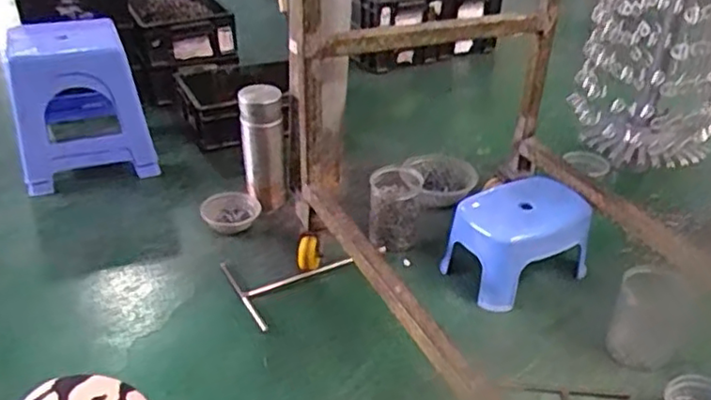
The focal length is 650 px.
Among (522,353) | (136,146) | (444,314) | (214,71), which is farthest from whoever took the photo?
(214,71)

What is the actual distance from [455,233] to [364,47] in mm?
361

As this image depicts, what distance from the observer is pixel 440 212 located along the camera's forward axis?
1302 mm

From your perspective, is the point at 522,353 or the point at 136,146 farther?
the point at 136,146

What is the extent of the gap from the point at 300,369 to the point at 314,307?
142 millimetres

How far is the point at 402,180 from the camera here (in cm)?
129.7

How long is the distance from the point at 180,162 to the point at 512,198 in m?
0.813

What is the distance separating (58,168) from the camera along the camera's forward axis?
1380mm

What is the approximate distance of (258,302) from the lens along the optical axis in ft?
3.708

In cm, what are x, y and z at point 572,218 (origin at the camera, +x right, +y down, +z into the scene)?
(38.5, 3.3, 112.9)

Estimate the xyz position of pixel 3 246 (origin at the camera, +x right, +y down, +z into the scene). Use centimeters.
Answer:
(-63.9, 8.6, 120.5)

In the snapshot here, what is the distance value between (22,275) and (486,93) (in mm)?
1399

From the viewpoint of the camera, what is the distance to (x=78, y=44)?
4.371ft

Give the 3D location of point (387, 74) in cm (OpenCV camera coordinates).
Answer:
(10.5, -40.2, 209.8)

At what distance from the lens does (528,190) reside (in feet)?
3.894

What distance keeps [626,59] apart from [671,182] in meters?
0.610

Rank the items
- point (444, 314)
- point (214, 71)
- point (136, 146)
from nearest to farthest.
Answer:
point (444, 314) < point (136, 146) < point (214, 71)

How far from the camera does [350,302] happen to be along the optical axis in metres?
1.125

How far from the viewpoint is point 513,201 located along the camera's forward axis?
45.59 inches

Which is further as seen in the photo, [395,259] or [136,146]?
[136,146]

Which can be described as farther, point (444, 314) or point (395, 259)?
point (395, 259)

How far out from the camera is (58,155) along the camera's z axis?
4.462 feet

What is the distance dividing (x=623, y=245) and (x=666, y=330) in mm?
321
